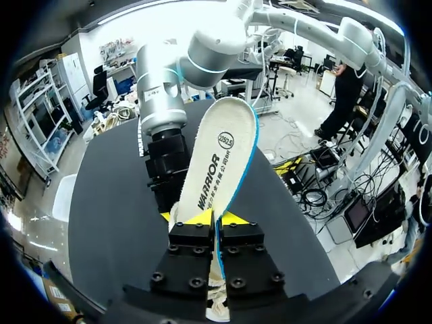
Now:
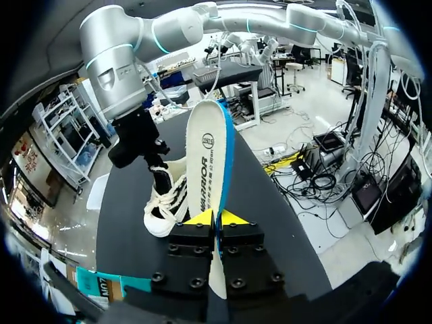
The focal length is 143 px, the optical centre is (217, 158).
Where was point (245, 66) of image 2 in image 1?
[243, 62]
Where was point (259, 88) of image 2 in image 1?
[253, 88]
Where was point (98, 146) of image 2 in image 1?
[70, 132]
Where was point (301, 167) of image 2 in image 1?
[292, 180]
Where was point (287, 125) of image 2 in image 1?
[276, 131]
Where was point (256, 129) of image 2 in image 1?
hidden
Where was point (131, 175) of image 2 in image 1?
[103, 197]
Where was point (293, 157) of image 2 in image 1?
[283, 167]
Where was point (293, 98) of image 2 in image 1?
[281, 102]
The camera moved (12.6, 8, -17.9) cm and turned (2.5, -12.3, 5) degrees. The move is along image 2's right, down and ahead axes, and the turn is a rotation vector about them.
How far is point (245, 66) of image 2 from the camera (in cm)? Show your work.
In image 1: (243, 62)
Lens distortion: too large to triangulate
Depth by eye ≈ 137.0 cm
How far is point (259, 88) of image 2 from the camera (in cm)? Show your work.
In image 1: (253, 88)
Lens distortion: too large to triangulate
Depth by eye ≈ 178.5 cm
